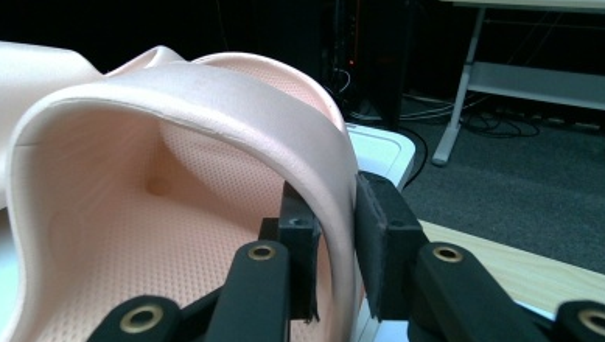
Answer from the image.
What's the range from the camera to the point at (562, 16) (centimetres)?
153.2

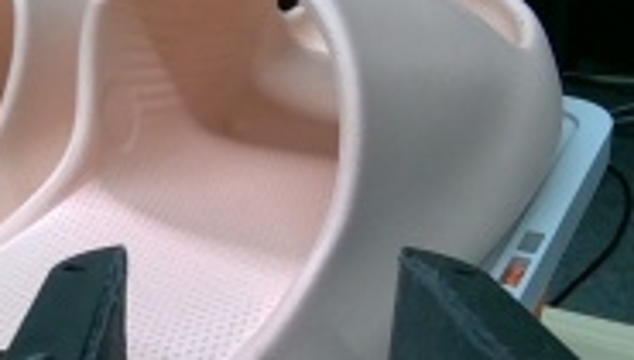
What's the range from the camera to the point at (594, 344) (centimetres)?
44.1

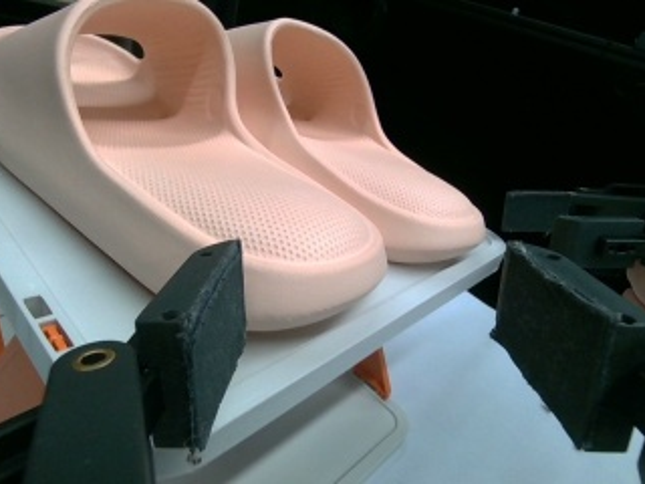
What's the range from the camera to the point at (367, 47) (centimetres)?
150.7

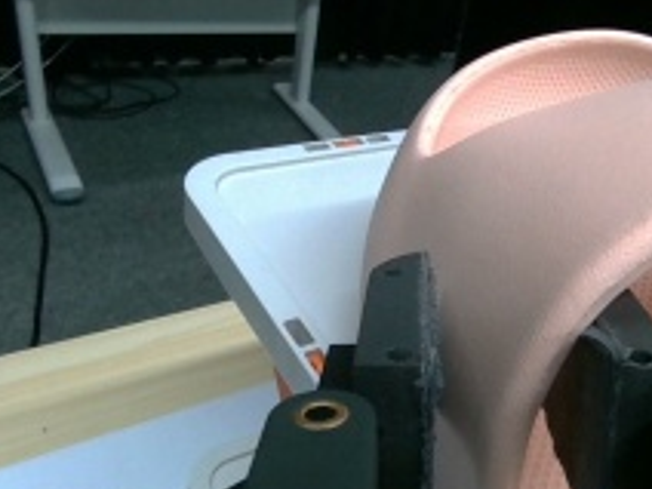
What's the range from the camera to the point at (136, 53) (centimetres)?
223.7

